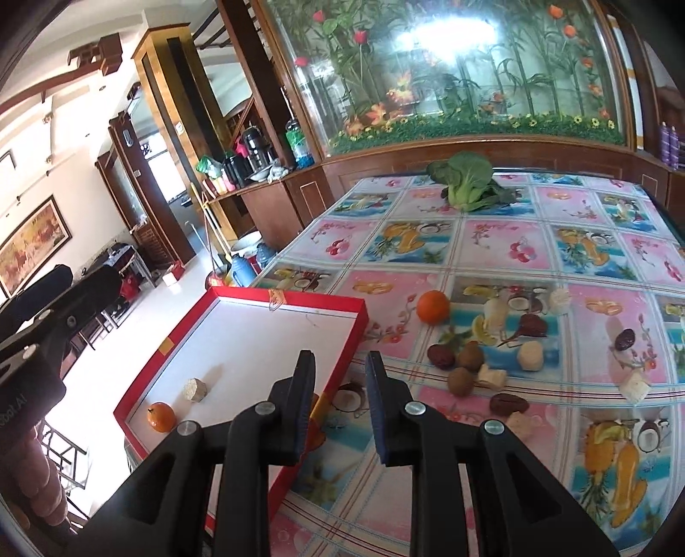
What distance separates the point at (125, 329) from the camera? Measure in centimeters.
230.6 centimeters
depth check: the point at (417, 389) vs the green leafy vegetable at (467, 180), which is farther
The green leafy vegetable at (467, 180)
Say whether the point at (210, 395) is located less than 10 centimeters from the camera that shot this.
No
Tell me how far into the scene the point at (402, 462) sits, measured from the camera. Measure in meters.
0.066 meters
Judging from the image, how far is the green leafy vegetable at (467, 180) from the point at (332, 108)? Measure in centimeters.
120.1 centimeters
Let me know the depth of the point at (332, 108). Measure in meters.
1.207 meters
